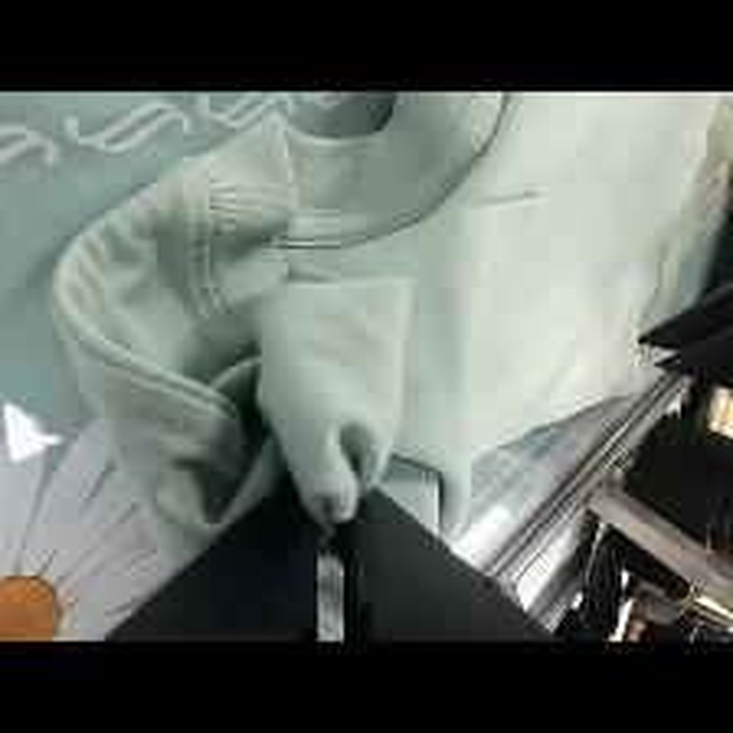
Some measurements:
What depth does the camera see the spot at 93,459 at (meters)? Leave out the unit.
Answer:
0.20
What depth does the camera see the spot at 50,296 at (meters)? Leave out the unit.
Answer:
0.17
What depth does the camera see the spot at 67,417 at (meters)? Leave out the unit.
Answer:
0.19
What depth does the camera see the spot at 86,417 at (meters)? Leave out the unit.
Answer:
0.19
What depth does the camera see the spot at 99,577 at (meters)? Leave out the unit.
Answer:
0.21
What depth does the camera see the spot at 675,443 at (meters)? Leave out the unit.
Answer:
0.64
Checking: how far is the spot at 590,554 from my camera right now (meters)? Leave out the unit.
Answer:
0.66
